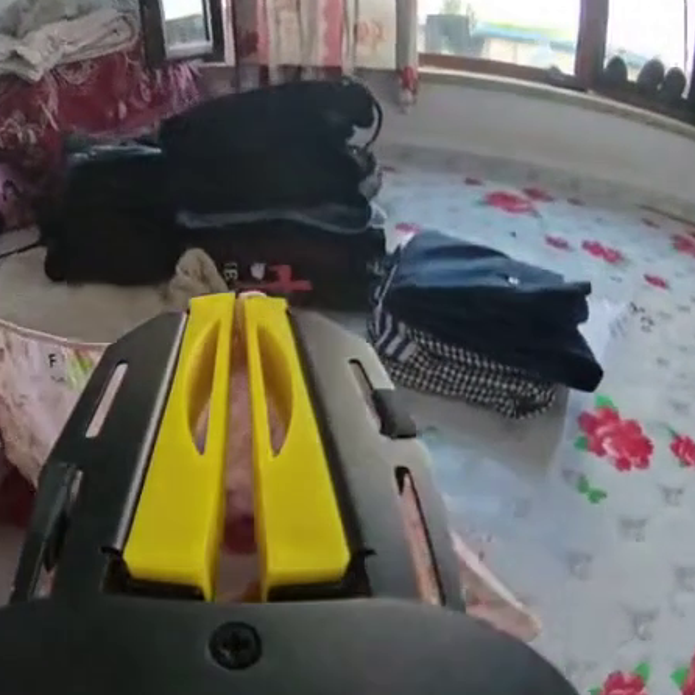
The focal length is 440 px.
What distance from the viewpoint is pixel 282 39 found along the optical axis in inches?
66.66

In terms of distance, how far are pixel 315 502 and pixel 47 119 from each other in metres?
1.654

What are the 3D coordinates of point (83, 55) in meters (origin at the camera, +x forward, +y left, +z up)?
(1.196, 0.924, 1.108)

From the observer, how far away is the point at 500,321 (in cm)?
74.0

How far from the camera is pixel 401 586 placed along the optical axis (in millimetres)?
62

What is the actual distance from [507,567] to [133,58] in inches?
80.70

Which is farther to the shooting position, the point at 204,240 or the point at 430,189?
the point at 430,189

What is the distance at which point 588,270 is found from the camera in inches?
48.96

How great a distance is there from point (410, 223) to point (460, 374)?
29.51 inches

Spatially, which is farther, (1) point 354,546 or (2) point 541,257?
(2) point 541,257

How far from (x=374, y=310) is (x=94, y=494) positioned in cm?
80.4

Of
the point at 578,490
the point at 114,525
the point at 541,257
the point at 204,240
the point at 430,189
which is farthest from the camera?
the point at 430,189

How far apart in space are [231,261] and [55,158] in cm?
86.1

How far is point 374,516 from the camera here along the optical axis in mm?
71

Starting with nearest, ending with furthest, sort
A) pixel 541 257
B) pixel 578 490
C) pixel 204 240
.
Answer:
pixel 578 490 < pixel 204 240 < pixel 541 257

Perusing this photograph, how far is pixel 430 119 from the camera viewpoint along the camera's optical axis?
1.828 meters

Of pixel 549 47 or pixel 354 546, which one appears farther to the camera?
pixel 549 47

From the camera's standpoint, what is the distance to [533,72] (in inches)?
71.15

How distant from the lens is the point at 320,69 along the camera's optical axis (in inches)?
69.02

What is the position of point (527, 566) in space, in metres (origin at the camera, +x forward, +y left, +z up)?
(0.546, -0.255, -0.288)

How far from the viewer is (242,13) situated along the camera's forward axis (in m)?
1.646

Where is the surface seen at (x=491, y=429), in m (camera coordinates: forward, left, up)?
(0.738, -0.247, -0.137)

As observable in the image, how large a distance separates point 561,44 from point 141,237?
214.8 centimetres
